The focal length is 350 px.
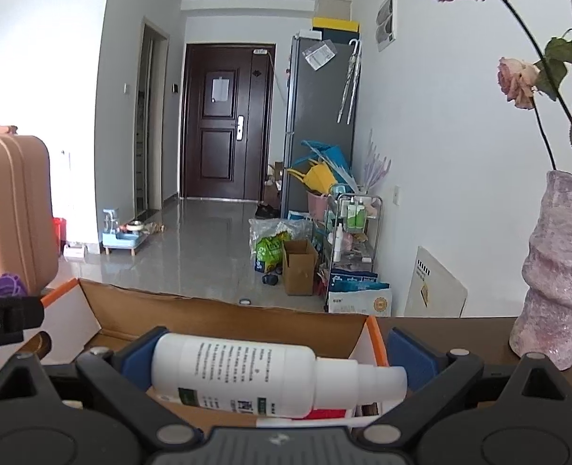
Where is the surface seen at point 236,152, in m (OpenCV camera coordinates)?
(-0.651, -1.047, 4.520)

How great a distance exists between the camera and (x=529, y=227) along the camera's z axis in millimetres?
689

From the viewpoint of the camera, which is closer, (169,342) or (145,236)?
(169,342)

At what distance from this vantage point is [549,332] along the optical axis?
0.334 metres

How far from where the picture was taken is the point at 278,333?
1.129 feet

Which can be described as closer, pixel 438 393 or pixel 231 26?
pixel 438 393

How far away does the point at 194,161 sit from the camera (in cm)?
453.7

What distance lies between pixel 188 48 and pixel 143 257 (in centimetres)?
302.2

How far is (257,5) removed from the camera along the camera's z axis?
12.195 ft

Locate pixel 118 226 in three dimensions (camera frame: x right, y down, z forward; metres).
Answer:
(-1.399, -0.060, 2.716)

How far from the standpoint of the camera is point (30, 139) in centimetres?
36.5

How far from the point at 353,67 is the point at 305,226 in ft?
4.494

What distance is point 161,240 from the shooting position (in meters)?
3.047

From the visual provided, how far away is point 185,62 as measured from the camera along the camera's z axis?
4149 mm

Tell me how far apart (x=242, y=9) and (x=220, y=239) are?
2.942 meters

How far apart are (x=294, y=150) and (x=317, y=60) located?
789 mm

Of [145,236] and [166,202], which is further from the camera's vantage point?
[166,202]
